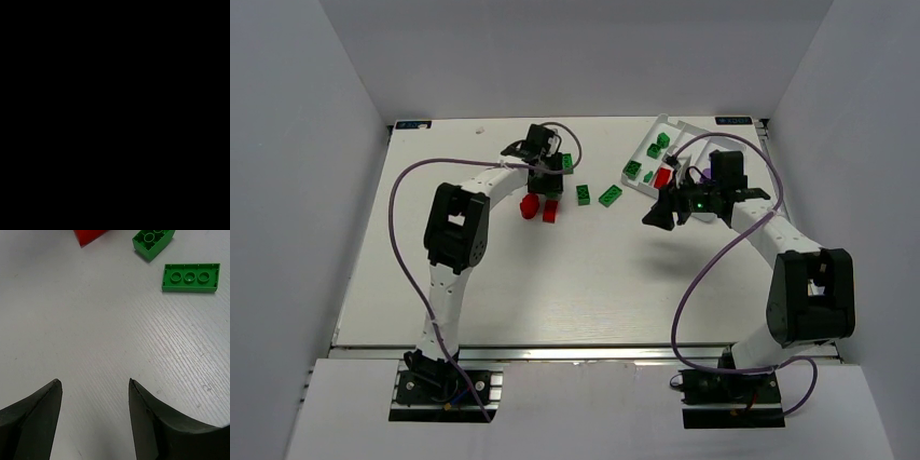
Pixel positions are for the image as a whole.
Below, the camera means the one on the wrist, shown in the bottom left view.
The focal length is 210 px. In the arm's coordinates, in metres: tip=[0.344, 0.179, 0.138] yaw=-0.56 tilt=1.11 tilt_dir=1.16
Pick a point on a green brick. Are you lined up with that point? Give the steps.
Green brick: at (152, 242)
Spot straight below the gripper: (126, 393)
Error right in the picture: about 0.042 m
Error up in the picture: about 0.191 m
Picture right, in the arm's axes = (cos(yaw), sin(yaw)) = (cos(-0.56), sin(-0.56)) = (0.847, -0.531)
Picture up, in the arm's axes = (-sin(yaw), cos(yaw)) = (0.531, 0.847)
Move = error right * picture right + error up * picture up = 0.042 * (0.847, -0.531) + 0.191 * (0.531, 0.847) = (0.137, 0.139) m
Target = tip + move = (0.344, 0.179) + (0.137, 0.139) = (0.481, 0.318) m
Distance to move = sqrt(0.137^2 + 0.139^2) = 0.195 m
Lined up (within 0.02 m)? 0.195 >= 0.02, so no
